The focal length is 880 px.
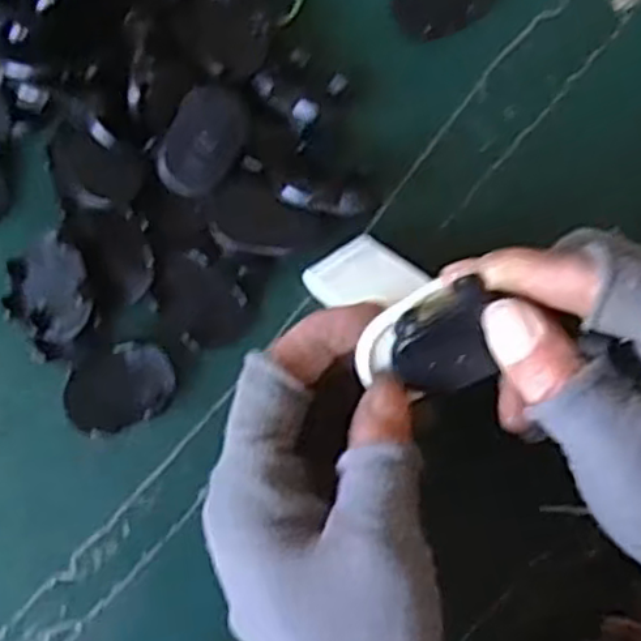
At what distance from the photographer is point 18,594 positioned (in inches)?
12.83

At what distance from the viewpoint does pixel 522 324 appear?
10.48 inches

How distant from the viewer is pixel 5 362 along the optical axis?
0.338 meters

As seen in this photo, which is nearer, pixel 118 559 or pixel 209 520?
pixel 209 520

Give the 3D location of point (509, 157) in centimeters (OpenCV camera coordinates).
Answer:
(7.8, -6.7, 36.1)

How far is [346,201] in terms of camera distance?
335mm

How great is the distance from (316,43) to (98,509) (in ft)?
0.681

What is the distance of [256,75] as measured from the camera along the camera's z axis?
1.133ft

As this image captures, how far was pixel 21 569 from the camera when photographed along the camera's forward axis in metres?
0.328

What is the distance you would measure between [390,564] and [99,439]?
0.137 metres

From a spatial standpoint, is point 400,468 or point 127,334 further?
point 127,334

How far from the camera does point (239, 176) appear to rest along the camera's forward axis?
348 millimetres

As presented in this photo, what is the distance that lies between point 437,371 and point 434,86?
14.3cm

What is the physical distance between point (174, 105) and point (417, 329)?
0.460 ft

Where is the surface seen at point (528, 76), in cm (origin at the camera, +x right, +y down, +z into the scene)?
(8.7, -10.3, 36.7)

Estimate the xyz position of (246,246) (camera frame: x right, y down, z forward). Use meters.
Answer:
(-0.029, -0.029, 0.341)

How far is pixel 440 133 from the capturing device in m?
0.361

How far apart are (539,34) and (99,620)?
293 millimetres

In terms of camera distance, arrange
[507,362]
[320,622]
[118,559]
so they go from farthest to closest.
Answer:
[118,559] → [507,362] → [320,622]

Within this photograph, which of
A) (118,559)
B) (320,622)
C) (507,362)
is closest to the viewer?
(320,622)

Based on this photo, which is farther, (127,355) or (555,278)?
(127,355)

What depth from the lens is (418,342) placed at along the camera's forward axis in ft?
0.912
